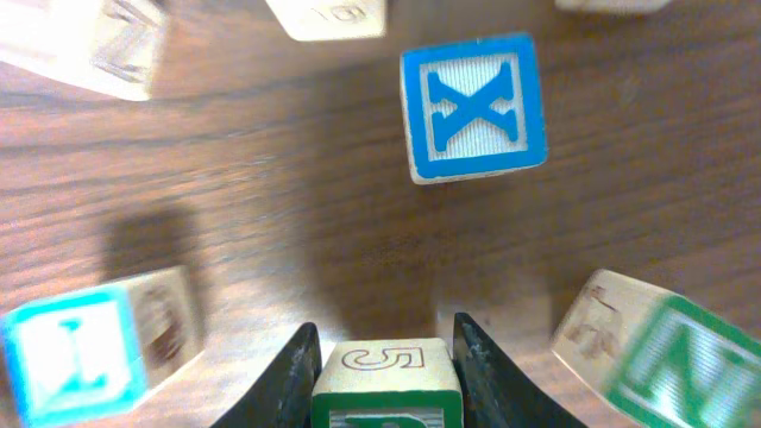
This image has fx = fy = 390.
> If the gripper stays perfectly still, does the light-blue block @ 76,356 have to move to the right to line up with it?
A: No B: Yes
B
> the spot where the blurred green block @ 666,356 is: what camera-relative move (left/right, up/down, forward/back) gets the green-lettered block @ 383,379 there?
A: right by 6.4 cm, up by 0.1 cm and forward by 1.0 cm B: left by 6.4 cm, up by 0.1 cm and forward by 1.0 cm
A
